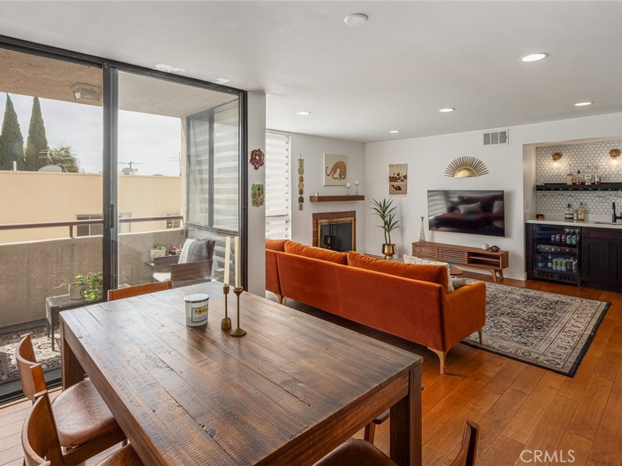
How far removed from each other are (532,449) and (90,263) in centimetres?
341

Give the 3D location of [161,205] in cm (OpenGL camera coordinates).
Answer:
(-131, 24, -323)

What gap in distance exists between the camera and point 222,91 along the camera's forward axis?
3.65 meters

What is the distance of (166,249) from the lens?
3311mm

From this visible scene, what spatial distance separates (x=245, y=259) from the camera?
3814 millimetres

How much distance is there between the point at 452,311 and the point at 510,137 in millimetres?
4075

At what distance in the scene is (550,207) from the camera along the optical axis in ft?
19.3

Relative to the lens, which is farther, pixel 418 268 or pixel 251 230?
pixel 251 230

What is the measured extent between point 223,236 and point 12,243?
1.64 m

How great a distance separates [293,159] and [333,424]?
5.66 meters

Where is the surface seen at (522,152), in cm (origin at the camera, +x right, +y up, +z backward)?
(330, 126, -559)

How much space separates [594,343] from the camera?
3.36 m

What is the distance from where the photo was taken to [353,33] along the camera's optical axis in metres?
2.38

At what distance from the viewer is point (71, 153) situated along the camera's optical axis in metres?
2.83

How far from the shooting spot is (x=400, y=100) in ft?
13.4

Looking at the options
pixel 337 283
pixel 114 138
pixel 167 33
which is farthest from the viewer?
pixel 337 283

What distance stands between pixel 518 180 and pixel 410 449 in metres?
5.46

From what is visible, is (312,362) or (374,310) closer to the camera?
(312,362)

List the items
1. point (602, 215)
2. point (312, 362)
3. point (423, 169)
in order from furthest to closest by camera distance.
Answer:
point (423, 169), point (602, 215), point (312, 362)

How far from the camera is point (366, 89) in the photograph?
12.0ft

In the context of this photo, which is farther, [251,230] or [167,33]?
[251,230]

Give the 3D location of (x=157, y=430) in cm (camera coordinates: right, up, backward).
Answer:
(-41, -53, -99)

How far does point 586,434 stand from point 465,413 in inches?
26.3
